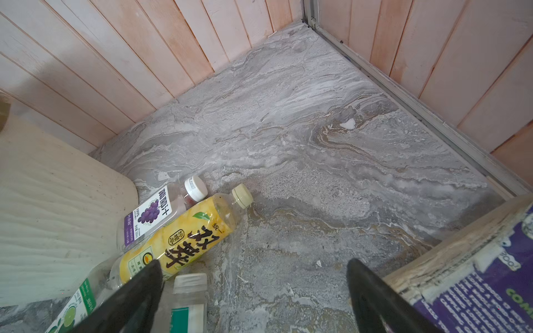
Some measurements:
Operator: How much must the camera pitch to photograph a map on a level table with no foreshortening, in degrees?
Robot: 32
